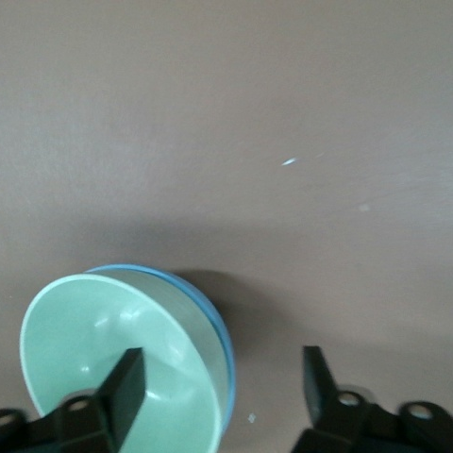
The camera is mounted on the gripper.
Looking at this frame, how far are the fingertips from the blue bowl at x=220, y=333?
49mm

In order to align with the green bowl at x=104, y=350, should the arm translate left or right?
left

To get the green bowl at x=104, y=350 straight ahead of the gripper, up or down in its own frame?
down

